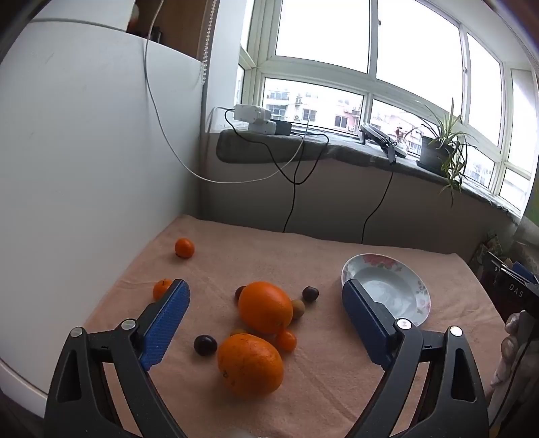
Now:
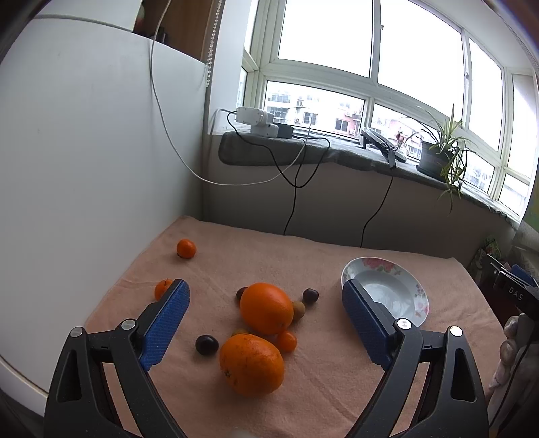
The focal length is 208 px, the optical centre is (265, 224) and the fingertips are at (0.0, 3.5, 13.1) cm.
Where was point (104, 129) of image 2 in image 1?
[98, 128]
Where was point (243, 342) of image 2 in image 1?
[240, 342]
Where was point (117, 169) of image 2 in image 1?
[112, 168]
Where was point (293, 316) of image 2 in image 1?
[292, 315]
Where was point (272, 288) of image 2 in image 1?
[270, 286]
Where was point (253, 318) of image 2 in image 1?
[251, 318]
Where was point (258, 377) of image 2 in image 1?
[256, 378]
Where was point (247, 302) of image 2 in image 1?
[245, 301]
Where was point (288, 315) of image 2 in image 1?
[287, 314]
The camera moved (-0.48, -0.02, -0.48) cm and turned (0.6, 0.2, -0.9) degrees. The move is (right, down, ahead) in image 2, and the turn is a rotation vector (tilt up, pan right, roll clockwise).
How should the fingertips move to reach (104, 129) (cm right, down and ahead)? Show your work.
Same point in image 1: (98, 128)
Lens distortion: too large to triangulate
Depth by eye ≈ 18.7 cm
Right of the camera ≈ -20.8 cm
Down from the camera ≈ -12.2 cm
Offset = (right, down, depth) − fingertips = (-20.8, -12.2, 18.7) − (0.0, 3.5, 13.1) = (-20.8, -15.7, 5.6) cm
Between the fingers? no
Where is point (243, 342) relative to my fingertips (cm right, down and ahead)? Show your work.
Same point in image 1: (240, 342)
Lens distortion: too large to triangulate
Depth by eye ≈ 17.4 cm
Right of the camera ≈ -2.1 cm
Down from the camera ≈ 11.2 cm
Offset = (right, down, depth) − fingertips = (-2.1, 11.2, 17.4) − (0.0, 3.5, 13.1) = (-2.1, 7.7, 4.3) cm
Between the fingers? no
